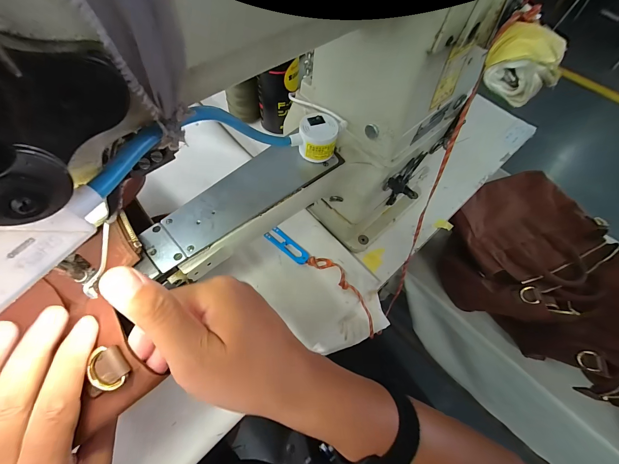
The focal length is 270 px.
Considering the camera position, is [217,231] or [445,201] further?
[445,201]

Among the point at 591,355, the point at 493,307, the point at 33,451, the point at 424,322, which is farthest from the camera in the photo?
the point at 424,322

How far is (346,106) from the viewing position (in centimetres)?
27.3

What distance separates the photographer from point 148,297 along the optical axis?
0.146m

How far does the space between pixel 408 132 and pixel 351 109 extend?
0.060 metres

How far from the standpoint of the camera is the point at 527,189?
0.597 metres

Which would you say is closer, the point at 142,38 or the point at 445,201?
the point at 142,38

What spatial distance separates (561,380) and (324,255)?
0.529m

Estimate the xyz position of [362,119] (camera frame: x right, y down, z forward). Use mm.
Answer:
(51, -109, 265)

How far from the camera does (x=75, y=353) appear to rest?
17.3cm

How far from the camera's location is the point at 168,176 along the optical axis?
1.381 feet

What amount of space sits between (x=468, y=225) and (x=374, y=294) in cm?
32.6

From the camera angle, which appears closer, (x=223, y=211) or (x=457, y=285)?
(x=223, y=211)

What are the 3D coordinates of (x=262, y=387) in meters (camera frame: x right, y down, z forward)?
(-0.028, 0.090, 0.160)

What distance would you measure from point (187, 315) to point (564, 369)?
678mm

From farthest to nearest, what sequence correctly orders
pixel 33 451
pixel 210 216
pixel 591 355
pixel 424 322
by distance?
pixel 424 322, pixel 591 355, pixel 210 216, pixel 33 451

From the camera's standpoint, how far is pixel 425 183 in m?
0.468

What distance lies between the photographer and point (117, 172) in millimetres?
120

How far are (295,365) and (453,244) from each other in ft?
1.686

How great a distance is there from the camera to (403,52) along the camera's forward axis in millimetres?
201

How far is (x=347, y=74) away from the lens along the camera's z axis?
24.8 centimetres

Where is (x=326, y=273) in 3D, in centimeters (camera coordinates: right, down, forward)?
(2.2, 5.4, 35.6)

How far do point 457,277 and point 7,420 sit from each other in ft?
2.021
